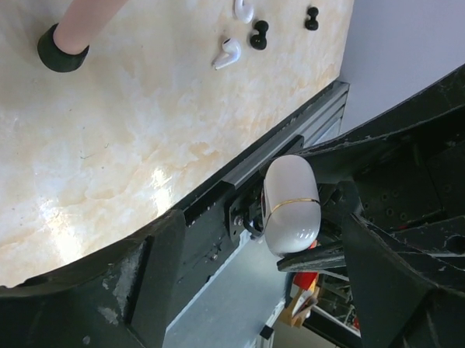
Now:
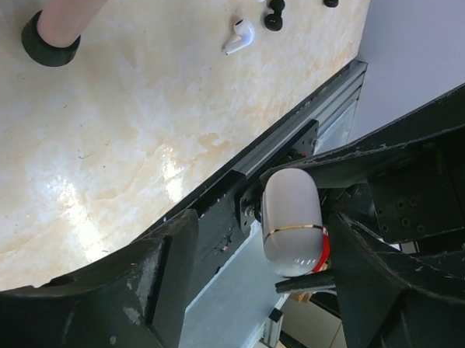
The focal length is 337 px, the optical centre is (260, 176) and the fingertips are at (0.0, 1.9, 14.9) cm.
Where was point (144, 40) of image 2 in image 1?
[141, 53]
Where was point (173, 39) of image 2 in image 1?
[168, 54]
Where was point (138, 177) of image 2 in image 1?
[134, 180]
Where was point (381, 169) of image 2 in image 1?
[366, 164]
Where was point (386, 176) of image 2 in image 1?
[370, 172]
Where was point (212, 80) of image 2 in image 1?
[203, 93]
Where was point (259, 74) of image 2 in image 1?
[246, 89]
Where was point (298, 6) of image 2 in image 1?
[281, 29]
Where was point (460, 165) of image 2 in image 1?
[434, 155]
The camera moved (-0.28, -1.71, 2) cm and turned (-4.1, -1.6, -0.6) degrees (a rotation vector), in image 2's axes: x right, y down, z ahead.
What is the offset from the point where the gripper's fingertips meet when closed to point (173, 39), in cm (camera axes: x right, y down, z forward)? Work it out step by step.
In image 1: (168, 54)
Lens distortion: small
Corrected for the turn = (168, 54) rotated by (4.1, 1.6, 0.6) degrees = (177, 26)
Parallax in y = 26 - 39 = -13 px
Pixels from centre = 26 - 176 = -150 px
Depth = (focal length · move down - pixels from centre · move ahead) / parallax = (337 · (-1.71) - (-150) · 2) / (-13) = (-576.27 - (-300)) / (-13) = -276.27 / (-13) = 21.3 cm
Right of the camera = (x - centre x) · depth / focal length = (173 - 260) · 21.3 / 337 = -5.5 cm
Down from the camera = (y - centre y) · depth / focal length = (39 - 176) · 21.3 / 337 = -8.7 cm
Offset = (right, down, depth) - fingertips = (-5.5, -8.7, 21.3) - (0.0, 1.9, 14.9) = (-5.5, -10.6, 6.4) cm
Between the fingers? no
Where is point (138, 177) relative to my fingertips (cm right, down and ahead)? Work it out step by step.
In image 1: (134, 180)
Lens distortion: small
Corrected for the turn = (134, 180) rotated by (4.1, 1.6, 0.6) degrees = (144, 155)
Parallax in y = 155 - 177 = -22 px
Pixels from centre = 155 - 176 = -21 px
Depth = (focal length · move down - pixels from centre · move ahead) / parallax = (337 · (-1.71) - (-21) · 2) / (-22) = (-576.27 - (-42)) / (-22) = -534.27 / (-22) = 24.3 cm
Right of the camera = (x - centre x) · depth / focal length = (138 - 260) · 24.3 / 337 = -8.8 cm
Down from the camera = (y - centre y) · depth / focal length = (177 - 176) · 24.3 / 337 = 0.1 cm
Offset = (right, down, depth) - fingertips = (-8.8, 0.1, 24.3) - (0.0, 1.9, 14.9) = (-8.8, -1.8, 9.4) cm
Between the fingers? no
